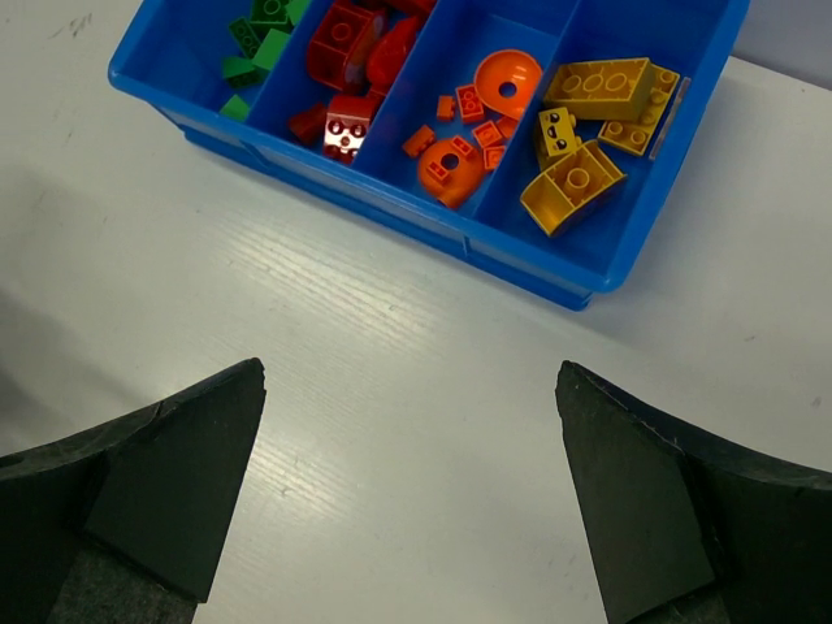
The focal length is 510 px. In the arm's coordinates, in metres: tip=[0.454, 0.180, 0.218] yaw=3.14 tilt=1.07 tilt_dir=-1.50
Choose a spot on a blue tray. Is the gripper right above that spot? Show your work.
Blue tray: pixel (165, 64)
Going straight down, the gripper lands at: (460, 394)
Error right in the image: about -0.197 m
Error up in the image: about 0.225 m
Image right, in the arm's axes = (cos(yaw), sin(yaw)) = (cos(3.14), sin(3.14)) = (-1.000, 0.002)
Image up, in the arm's axes = (-sin(yaw), cos(yaw)) = (-0.002, -1.000)
Move = error right * image right + error up * image up = -0.197 * (-1.000, 0.002) + 0.225 * (-0.002, -1.000) = (0.197, -0.225) m
Target = tip + move = (0.454, 0.180) + (0.197, -0.225) = (0.651, -0.045) m
Distance to move = sqrt(0.197^2 + (-0.225)^2) = 0.299 m
Lined up (within 0.02 m)? 0.299 >= 0.02, so no
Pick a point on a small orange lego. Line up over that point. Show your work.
Small orange lego: pixel (486, 133)
Going straight down, the gripper lands at: (460, 394)
Error right in the image: about 0.022 m
Error up in the image: about 0.182 m
Image right, in the arm's axes = (cos(yaw), sin(yaw)) = (cos(3.14), sin(3.14)) = (-1.000, 0.002)
Image up, in the arm's axes = (-sin(yaw), cos(yaw)) = (-0.002, -1.000)
Move = error right * image right + error up * image up = 0.022 * (-1.000, 0.002) + 0.182 * (-0.002, -1.000) = (-0.022, -0.182) m
Target = tip + move = (0.454, 0.180) + (-0.022, -0.182) = (0.432, -0.002) m
Distance to move = sqrt((-0.022)^2 + (-0.182)^2) = 0.183 m
Lined up already (within 0.02 m)? 0.183 >= 0.02, so no
